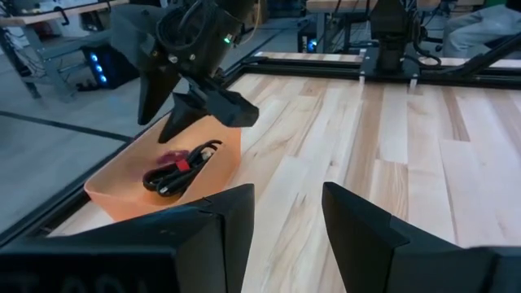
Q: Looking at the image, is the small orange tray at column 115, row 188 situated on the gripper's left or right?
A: left
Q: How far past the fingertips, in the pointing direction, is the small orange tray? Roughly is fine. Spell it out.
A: twenty centimetres
